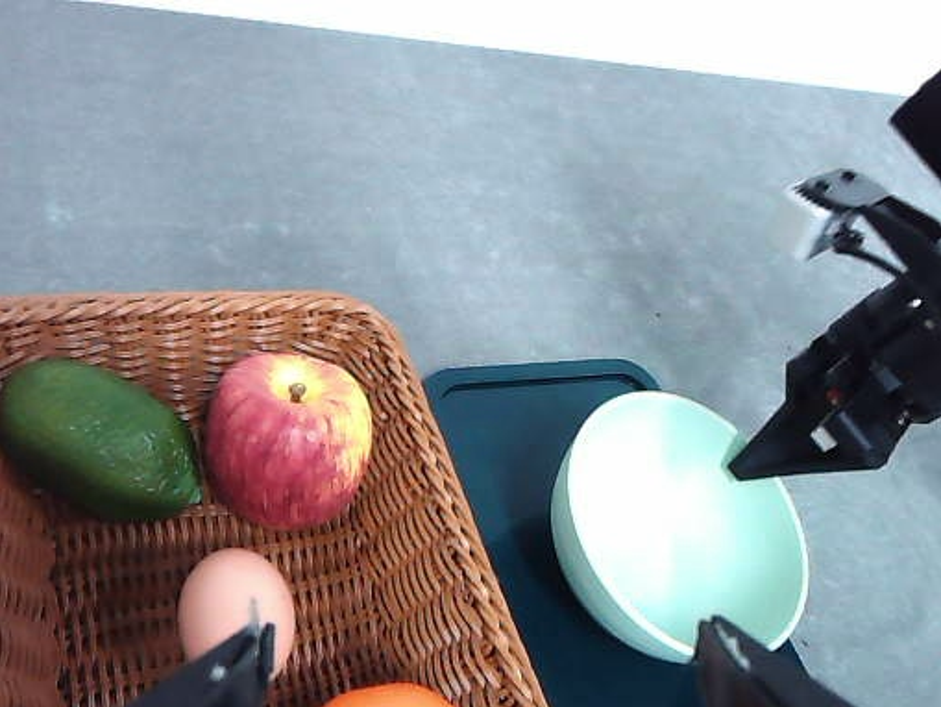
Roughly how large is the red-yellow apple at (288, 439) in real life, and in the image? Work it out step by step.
True size: about 7.6 cm
Edge pixels: (288, 354), (288, 528)
Size in pixels = 528 - 354 = 174 px
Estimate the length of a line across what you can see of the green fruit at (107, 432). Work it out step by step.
True size: about 5.3 cm
Edge pixels: (73, 502), (132, 383)
Size in pixels = sqrt((132 - 73)^2 + (502 - 383)^2) = 133 px
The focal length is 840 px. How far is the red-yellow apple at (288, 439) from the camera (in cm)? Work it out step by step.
Depth = focal length * true size / size in pixels = 840 * 7.6 / 174 = 36.7 cm
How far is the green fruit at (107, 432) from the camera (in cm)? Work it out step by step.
Depth = focal length * true size / size in pixels = 840 * 5.3 / 133 = 33.5 cm
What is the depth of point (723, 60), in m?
0.85
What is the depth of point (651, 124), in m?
0.74
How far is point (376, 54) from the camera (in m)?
0.65
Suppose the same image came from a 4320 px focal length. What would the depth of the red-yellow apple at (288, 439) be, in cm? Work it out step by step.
Depth = focal length * true size / size in pixels = 4320 * 7.6 / 174 = 188.7 cm
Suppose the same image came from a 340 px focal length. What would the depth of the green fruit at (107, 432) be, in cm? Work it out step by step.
Depth = focal length * true size / size in pixels = 340 * 5.3 / 133 = 13.5 cm
